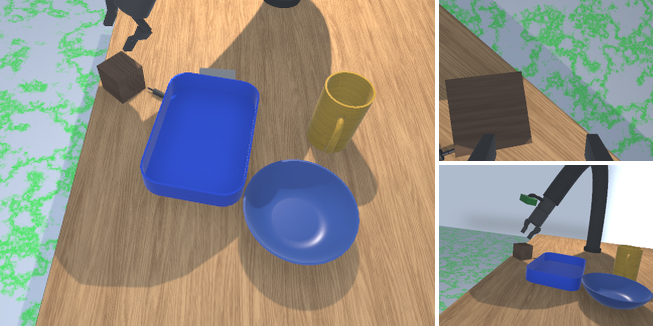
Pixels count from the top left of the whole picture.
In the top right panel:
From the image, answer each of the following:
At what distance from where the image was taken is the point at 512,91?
150 mm

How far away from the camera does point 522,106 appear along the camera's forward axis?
0.150 meters

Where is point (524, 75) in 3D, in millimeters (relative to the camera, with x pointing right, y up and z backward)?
(-97, 20, -926)

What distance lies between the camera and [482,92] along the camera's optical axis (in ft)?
0.475

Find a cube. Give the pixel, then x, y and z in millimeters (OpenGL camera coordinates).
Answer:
(488,111), at (-40, -22, -144)

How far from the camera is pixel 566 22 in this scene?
3.340 ft

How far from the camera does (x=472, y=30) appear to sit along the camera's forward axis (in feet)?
2.965

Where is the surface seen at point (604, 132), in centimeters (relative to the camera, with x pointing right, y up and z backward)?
(27.4, -24.3, -97.5)

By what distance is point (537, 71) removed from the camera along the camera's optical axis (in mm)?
944

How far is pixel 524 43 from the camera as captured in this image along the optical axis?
3.119 ft

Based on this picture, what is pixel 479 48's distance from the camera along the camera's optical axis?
202 mm
